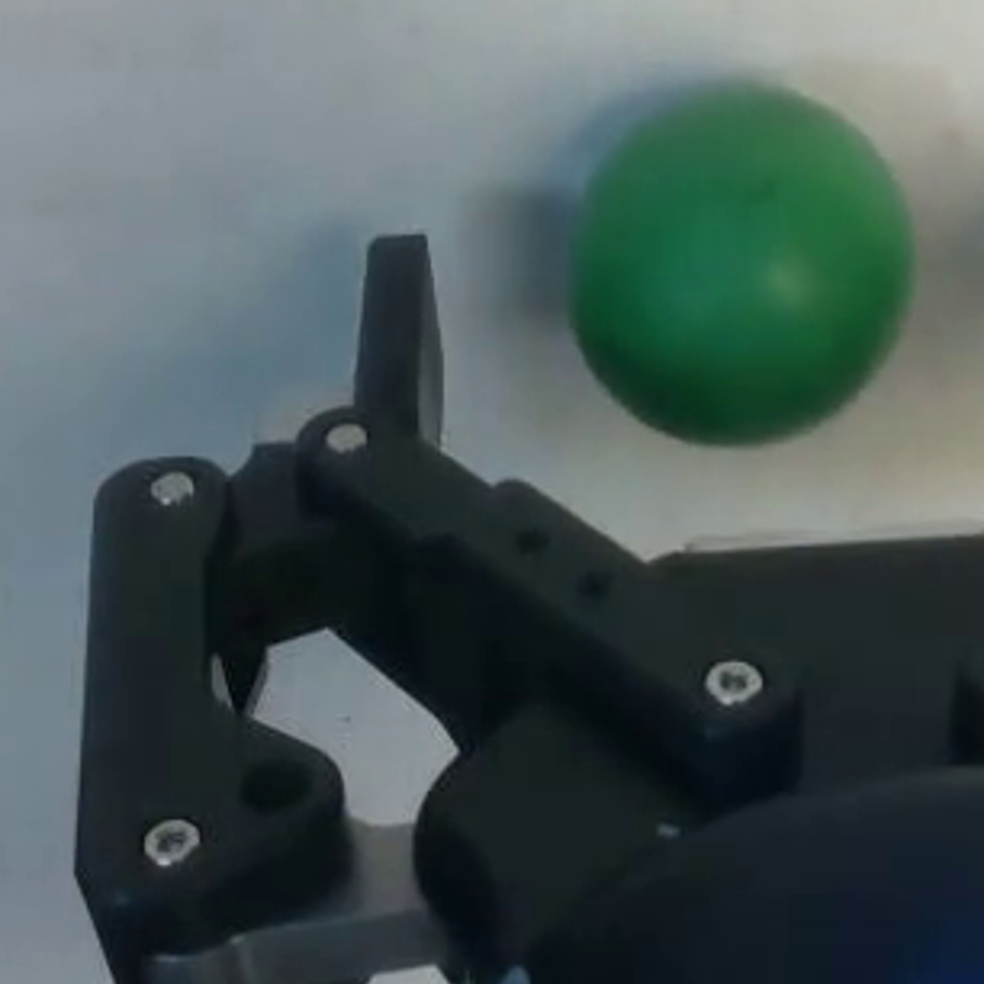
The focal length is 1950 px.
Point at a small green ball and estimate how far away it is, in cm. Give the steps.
Pixel: (744, 265)
Opposite edges: (610, 392), (867, 135)
Size in the image = sqrt((867 - 610)^2 + (392 - 135)^2) = 363 px
Physical size ≈ 4.4 cm
Distance from the camera = focal length * physical size / size in the image = 1950 * 4.4 / 363 = 23.6 cm
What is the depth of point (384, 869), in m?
0.15
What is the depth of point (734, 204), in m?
0.23
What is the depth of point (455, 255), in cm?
27.1
